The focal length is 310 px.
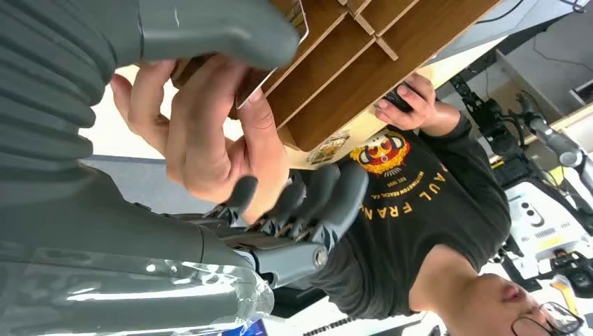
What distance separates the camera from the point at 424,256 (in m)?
0.611

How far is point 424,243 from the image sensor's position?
61.6 centimetres

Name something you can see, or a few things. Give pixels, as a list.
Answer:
- card (257, 80)
